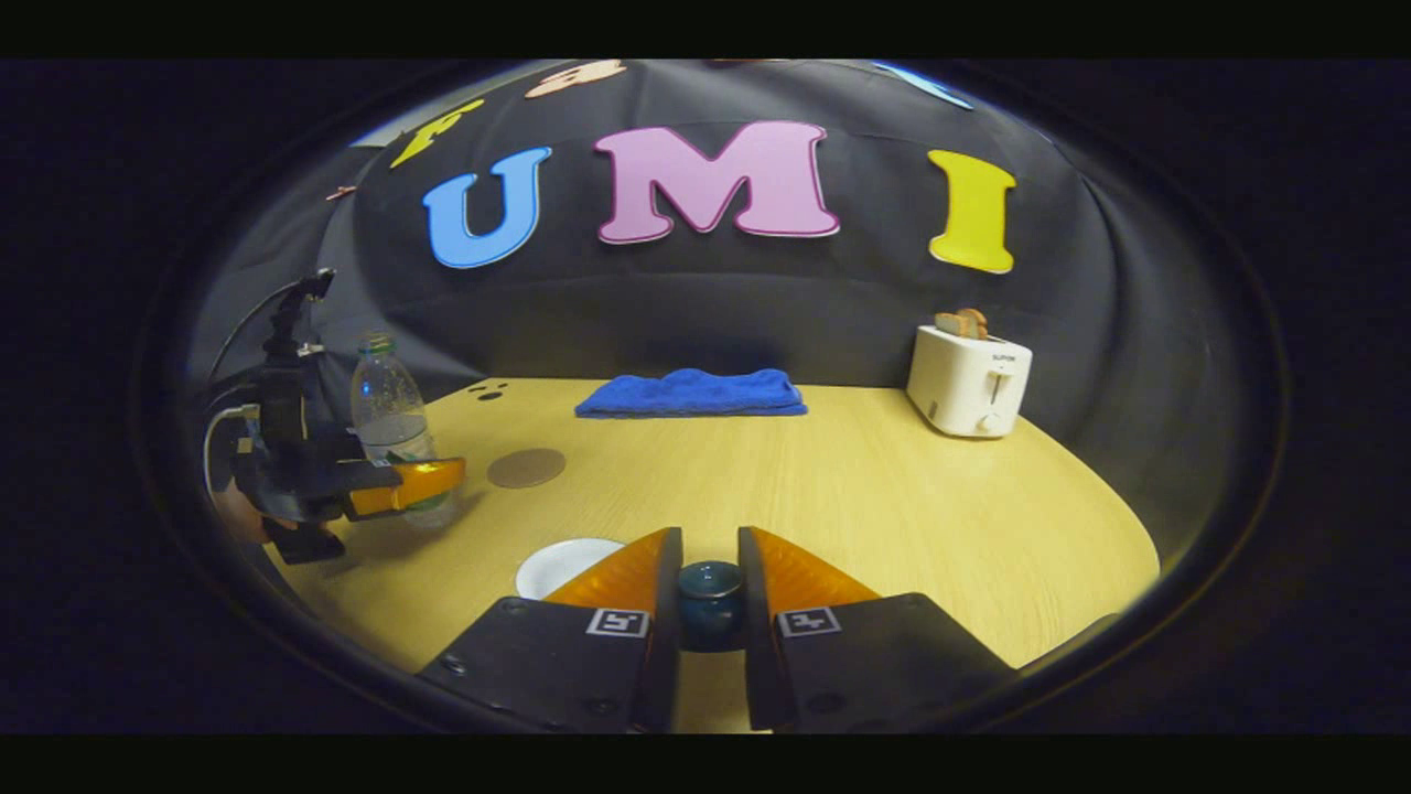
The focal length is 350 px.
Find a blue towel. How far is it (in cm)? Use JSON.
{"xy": [692, 393], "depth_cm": 57.5}
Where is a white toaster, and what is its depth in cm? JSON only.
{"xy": [967, 382], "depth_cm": 38.0}
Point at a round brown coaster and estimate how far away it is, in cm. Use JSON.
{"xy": [526, 467], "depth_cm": 39.1}
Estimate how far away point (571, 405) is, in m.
0.58
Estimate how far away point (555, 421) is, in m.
0.52
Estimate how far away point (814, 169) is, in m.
0.42
